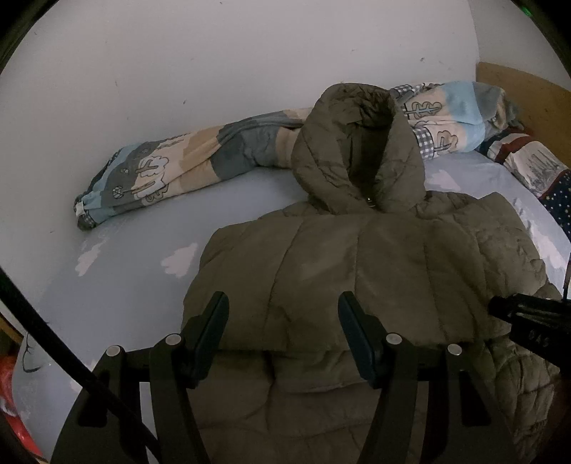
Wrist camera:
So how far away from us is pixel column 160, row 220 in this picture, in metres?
0.509
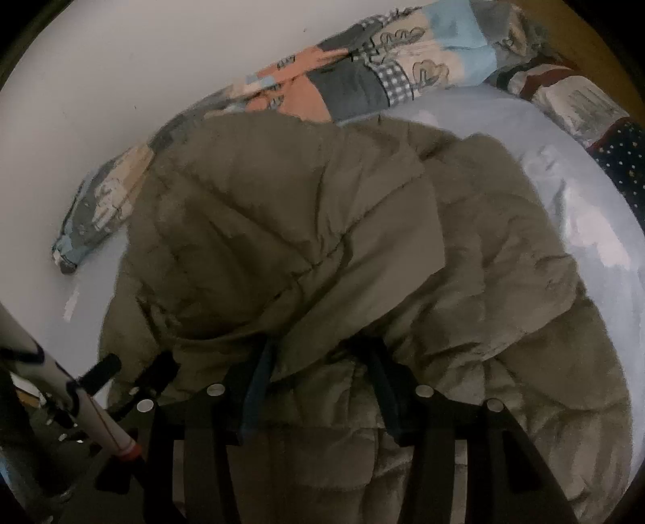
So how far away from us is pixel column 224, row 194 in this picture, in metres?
0.143
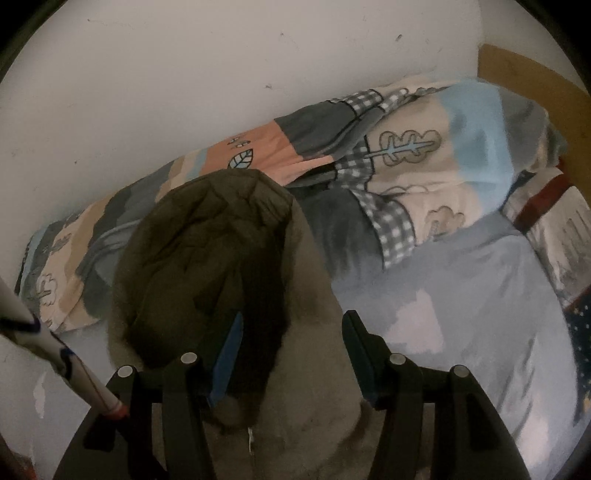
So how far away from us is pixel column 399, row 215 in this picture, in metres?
0.279
